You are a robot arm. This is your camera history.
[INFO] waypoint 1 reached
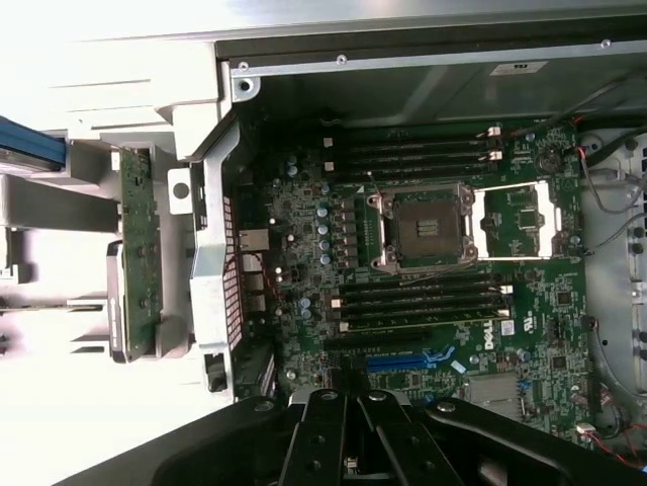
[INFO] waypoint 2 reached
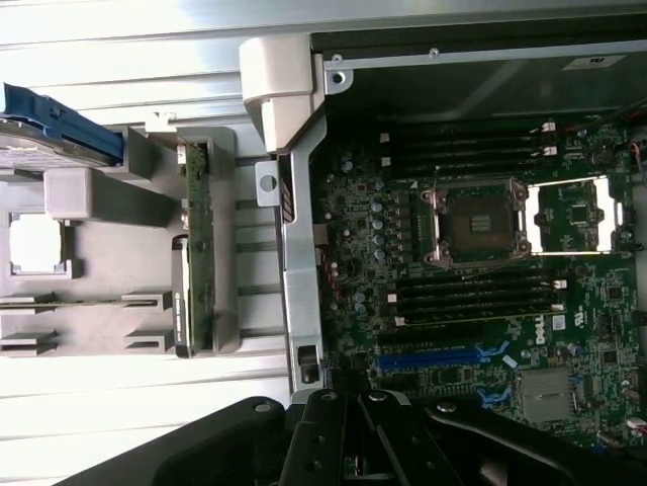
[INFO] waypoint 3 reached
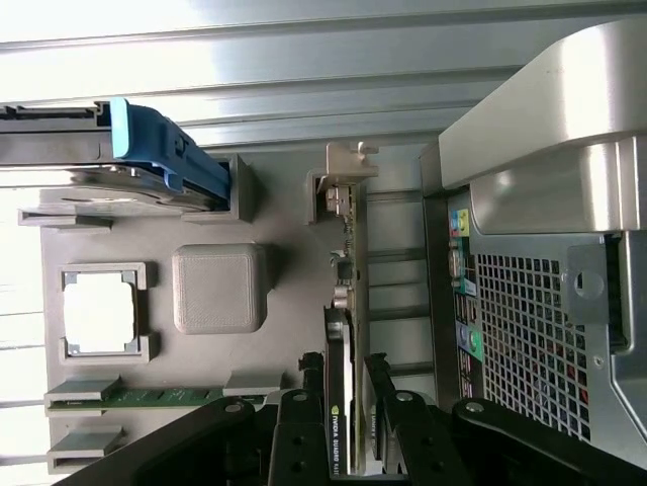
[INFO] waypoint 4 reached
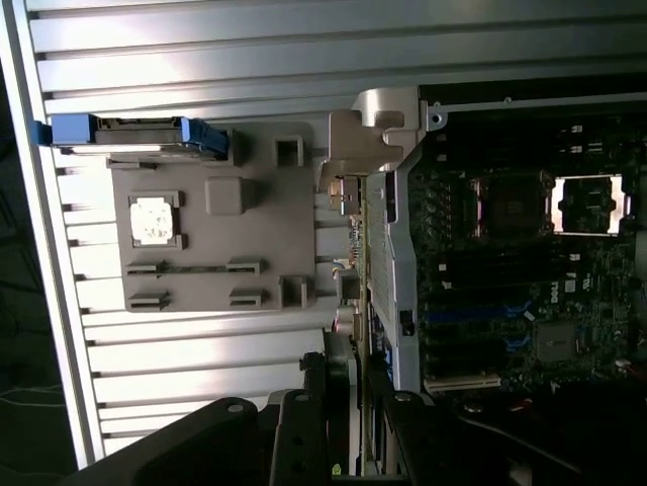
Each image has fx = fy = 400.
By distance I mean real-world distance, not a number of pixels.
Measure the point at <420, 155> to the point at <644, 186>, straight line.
Looks like 0.324 m.
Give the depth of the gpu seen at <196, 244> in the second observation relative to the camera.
Roughly 0.301 m from the viewpoint.
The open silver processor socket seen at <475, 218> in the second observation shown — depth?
About 0.352 m.
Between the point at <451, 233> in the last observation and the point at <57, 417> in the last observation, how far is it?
Close to 1.522 m.
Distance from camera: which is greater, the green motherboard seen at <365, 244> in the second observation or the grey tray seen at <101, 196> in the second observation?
I'd go with the green motherboard.
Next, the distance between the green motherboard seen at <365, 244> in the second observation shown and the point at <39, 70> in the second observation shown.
Roughly 0.342 m.
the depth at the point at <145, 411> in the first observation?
Depth: 0.371 m.
